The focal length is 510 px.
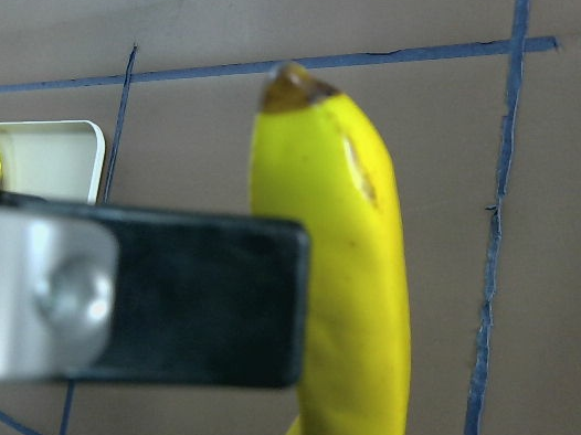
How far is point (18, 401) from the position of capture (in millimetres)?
584

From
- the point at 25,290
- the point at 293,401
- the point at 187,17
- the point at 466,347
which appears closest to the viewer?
the point at 25,290

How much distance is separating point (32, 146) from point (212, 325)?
2.122ft

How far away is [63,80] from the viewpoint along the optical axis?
62.3 cm

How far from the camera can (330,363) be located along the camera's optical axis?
10.1 centimetres

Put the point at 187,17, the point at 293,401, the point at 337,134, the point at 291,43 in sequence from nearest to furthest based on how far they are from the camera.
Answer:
the point at 337,134, the point at 293,401, the point at 291,43, the point at 187,17

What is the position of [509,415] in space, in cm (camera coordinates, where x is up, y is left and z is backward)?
(-12.1, -13.4, -31.3)

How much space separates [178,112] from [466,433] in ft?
1.23

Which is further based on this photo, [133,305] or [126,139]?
[126,139]

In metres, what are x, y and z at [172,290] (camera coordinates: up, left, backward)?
(-0.011, 0.017, -0.076)

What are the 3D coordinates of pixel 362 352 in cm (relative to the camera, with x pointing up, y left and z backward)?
(-2.6, -1.4, -9.9)

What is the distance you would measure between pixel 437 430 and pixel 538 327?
0.307ft

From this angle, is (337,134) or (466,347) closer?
(337,134)

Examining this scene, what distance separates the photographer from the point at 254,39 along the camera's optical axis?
1.525 ft

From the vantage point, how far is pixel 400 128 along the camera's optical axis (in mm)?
375

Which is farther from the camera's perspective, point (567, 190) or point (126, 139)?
point (126, 139)

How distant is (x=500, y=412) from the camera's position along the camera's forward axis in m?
0.32

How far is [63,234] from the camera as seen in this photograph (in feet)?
0.23

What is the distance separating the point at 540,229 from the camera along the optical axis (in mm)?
316

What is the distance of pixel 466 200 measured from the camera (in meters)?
0.34

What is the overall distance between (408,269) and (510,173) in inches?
3.70

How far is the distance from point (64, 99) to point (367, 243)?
24.16 inches

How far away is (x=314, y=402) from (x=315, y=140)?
0.175 ft
